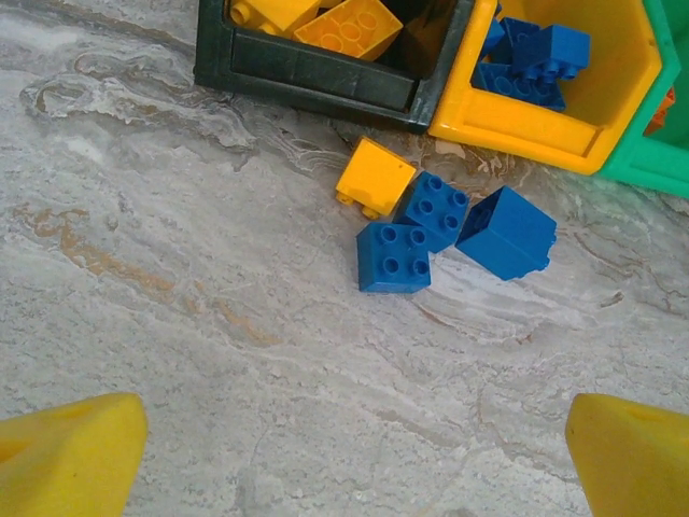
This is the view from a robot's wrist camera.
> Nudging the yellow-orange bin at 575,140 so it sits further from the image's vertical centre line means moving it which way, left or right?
Right.
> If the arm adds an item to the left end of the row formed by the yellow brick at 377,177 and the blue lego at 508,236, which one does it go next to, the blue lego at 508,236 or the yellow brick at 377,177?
The yellow brick.
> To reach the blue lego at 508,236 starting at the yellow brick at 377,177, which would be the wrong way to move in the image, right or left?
Left.
